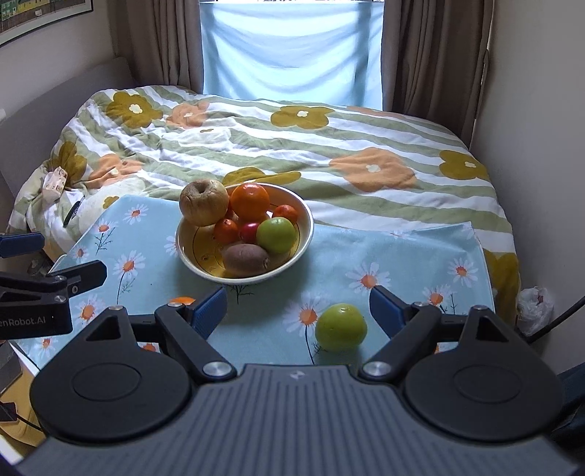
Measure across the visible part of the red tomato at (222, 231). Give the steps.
Physical size ≈ 3.7 cm
Edges: (213, 235), (237, 227)
Size in pixels = √((237 − 213)² + (235 − 227)²) = 25 px
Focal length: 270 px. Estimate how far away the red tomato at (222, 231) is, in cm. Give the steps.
Depth = focal length × physical size / size in pixels = 270 × 3.7 / 25 = 40.0 cm
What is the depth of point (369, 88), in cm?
142.8
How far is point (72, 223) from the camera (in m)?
0.70
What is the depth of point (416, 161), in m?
0.91
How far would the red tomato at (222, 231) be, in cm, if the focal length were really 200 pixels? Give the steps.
Depth = focal length × physical size / size in pixels = 200 × 3.7 / 25 = 29.6 cm
